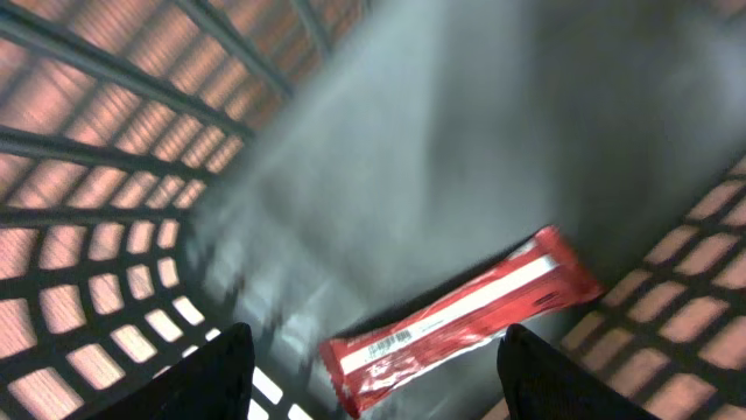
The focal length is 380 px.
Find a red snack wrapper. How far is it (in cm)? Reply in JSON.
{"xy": [537, 281], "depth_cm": 23.4}
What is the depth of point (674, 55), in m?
0.24
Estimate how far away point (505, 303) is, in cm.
23.1
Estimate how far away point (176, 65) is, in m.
0.16
